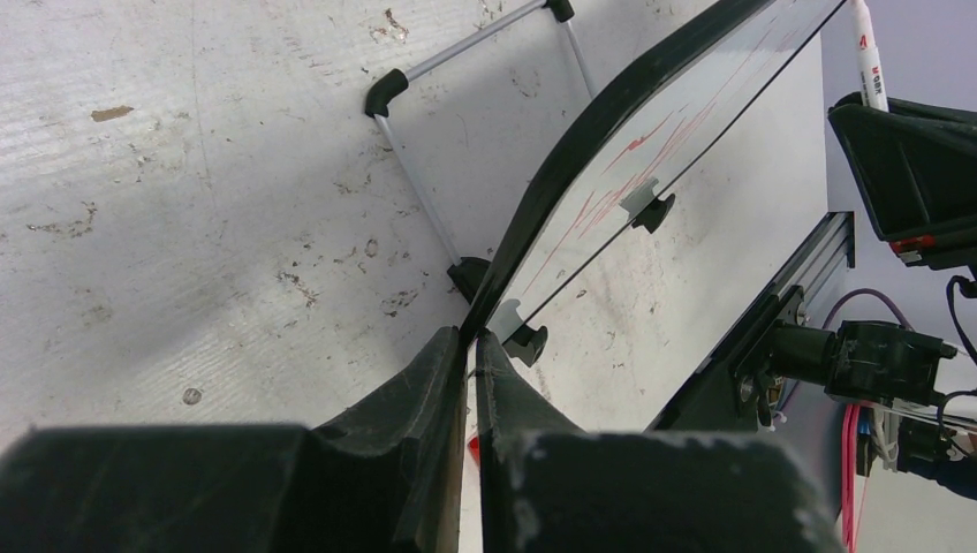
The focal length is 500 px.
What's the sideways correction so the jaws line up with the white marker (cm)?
Taken left-right from the claw, the white marker is located 21.0 centimetres to the right.
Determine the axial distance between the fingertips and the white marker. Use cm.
The fingertips would draw even with the white marker after a forward move of 17.8 centimetres.
